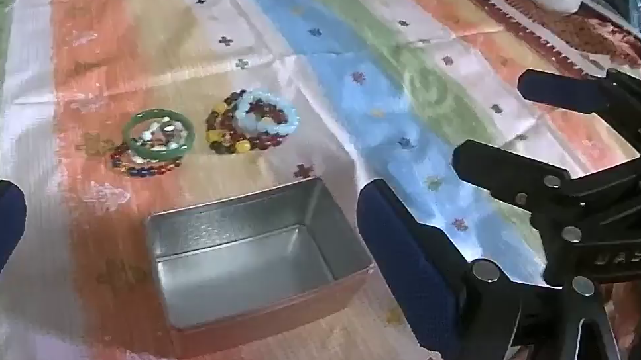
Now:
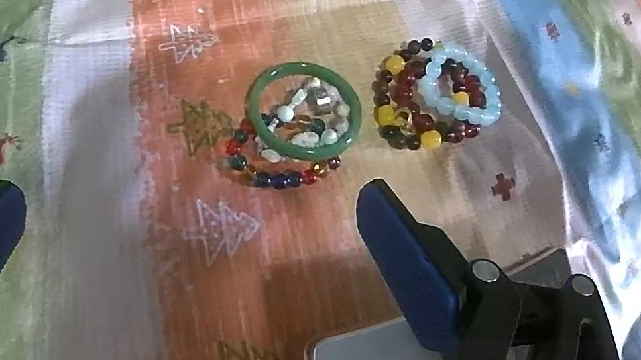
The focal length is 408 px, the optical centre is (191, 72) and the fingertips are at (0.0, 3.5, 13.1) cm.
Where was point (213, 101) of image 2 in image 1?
[103, 133]
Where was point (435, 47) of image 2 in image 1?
[247, 94]
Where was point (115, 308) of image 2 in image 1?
[41, 239]
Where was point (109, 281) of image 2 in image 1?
[38, 225]
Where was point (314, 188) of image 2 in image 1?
[164, 176]
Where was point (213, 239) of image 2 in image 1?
[101, 202]
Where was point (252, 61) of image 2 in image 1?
[129, 110]
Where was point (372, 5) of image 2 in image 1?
[211, 75]
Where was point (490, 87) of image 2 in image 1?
[291, 114]
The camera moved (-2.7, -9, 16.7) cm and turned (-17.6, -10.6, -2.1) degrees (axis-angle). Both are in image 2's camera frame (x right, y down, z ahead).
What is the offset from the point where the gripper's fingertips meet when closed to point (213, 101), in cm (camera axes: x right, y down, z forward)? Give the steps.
Match in image 1: (103, 133)
Lens distortion: small
Corrected for the turn = (103, 133) rotated by (17.6, 10.6, 2.1) degrees = (180, 5)
Parallax in y = 5 - 101 = -96 px
Pixels from centre = 5 - 72 = -67 px
Depth = (focal length · move down - pixels from centre · move ahead) / parallax = (408 · (-9) - (-67) · 16.7) / (-96) = (-3672 - (-1118.9)) / (-96) = -2553.1 / (-96) = 26.6 cm
Right of the camera = (x - centre x) · depth / focal length = (213 - 191) · 26.6 / 408 = 1.4 cm
Down from the camera = (y - centre y) · depth / focal length = (101 - 72) · 26.6 / 408 = 1.9 cm
From the fingertips = (right, down, depth) - fingertips = (1.4, 1.9, 26.6) - (0.0, 3.5, 13.1) = (1.4, -1.6, 13.5) cm
Between the fingers? no
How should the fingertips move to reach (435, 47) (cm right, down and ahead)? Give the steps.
Match in image 1: (247, 94)
Lens distortion: too large to triangulate
Depth by eye ≈ 25.4 cm
Right of the camera ≈ 17.4 cm
Down from the camera ≈ -1.7 cm
From the fingertips = (right, down, depth) - fingertips = (17.4, -1.7, 25.4) - (0.0, 3.5, 13.1) = (17.4, -5.2, 12.3) cm
Between the fingers? no
